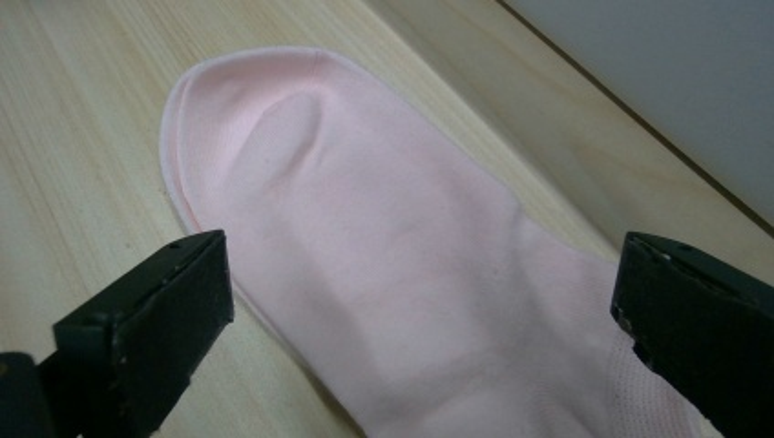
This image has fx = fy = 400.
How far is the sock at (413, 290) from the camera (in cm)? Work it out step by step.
Real span ≈ 8.6 cm
Edges: (333, 392), (498, 183)
Apparent span = √((498 − 333)² + (392 − 183)²) = 266 px
Distance = focal length × real span ÷ apparent span = 400 × 8.6 ÷ 266 = 12.9 cm
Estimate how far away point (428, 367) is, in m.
0.118
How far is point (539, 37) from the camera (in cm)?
15.8
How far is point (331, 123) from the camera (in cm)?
14.8
